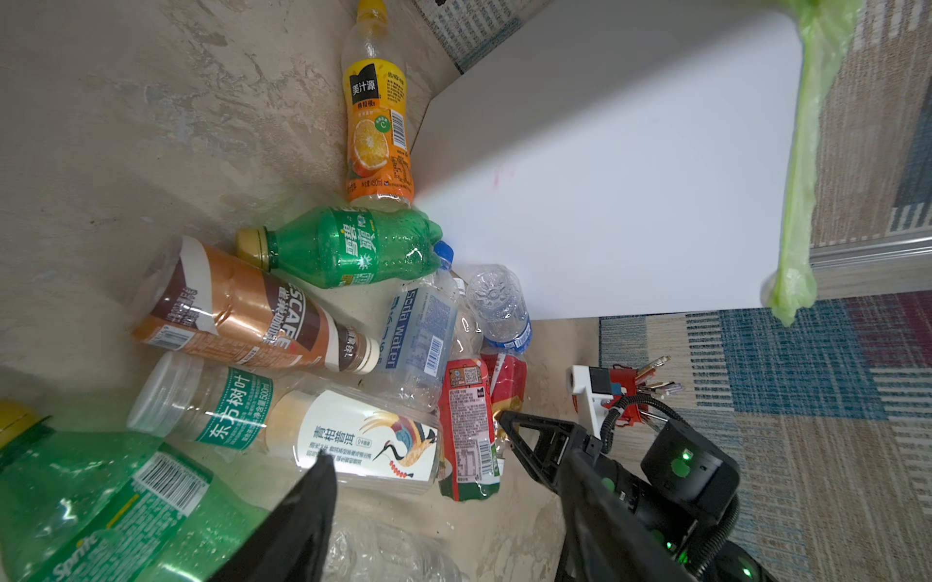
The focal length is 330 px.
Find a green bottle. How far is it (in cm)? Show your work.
Location: (338, 247)
Endpoints: (237, 247), (432, 247)
Span in pixels = 432 − 237 = 195 px
Real span ≈ 14.5 cm
Depth = focal length × real span ÷ span in pixels = 330 × 14.5 ÷ 195 = 24.5 cm
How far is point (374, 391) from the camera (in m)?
0.28
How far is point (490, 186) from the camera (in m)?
0.28
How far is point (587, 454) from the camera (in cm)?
33.1
